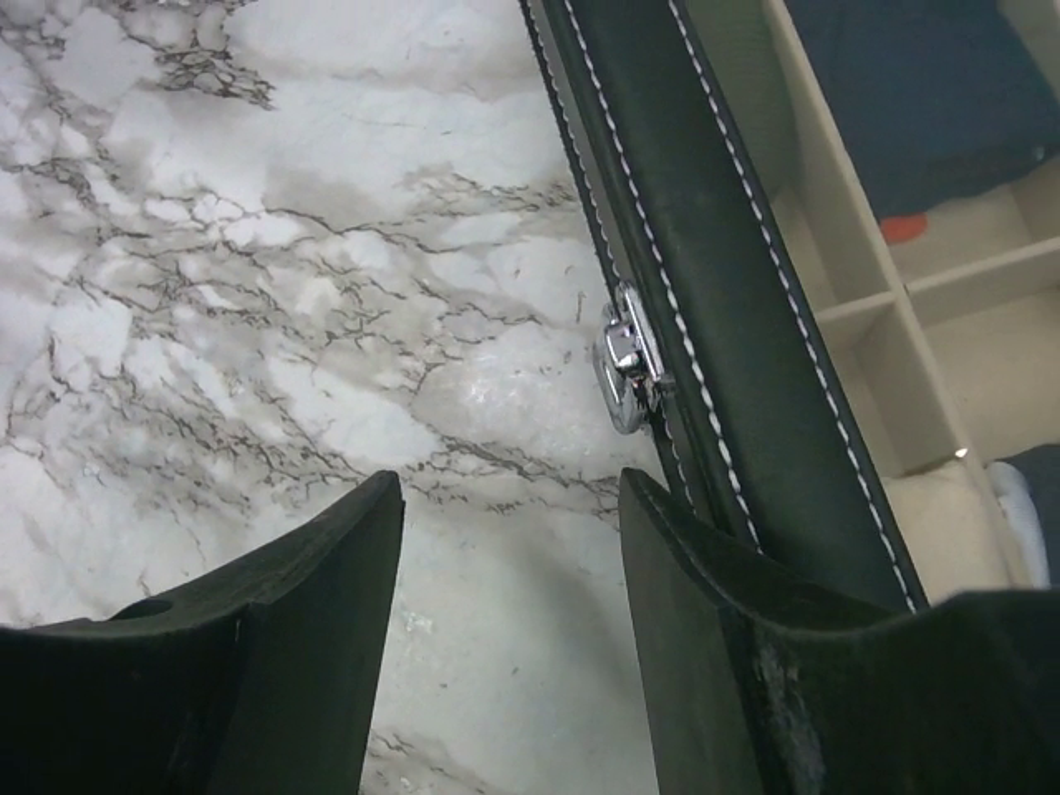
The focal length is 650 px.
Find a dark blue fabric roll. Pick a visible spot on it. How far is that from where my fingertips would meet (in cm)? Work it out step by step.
Where the fingertips would meet: pixel (507, 487), depth ≈ 14.9 cm
Dark blue fabric roll: pixel (944, 103), depth ≈ 16.1 cm
Ahead = object depth − fingertip depth = 16.1 − 14.9 = 1.2 cm
Right of the fingertips ≈ 10.9 cm
Down from the fingertips ≈ -9.4 cm
Straight-line distance = √(ahead² + right² + down²) = √(1.2² + 10.9² + (-9.4)²) = 14.4 cm
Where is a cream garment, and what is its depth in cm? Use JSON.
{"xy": [939, 512], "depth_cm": 13.7}
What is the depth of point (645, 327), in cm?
12.6
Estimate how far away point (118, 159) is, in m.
0.280
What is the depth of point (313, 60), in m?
0.267
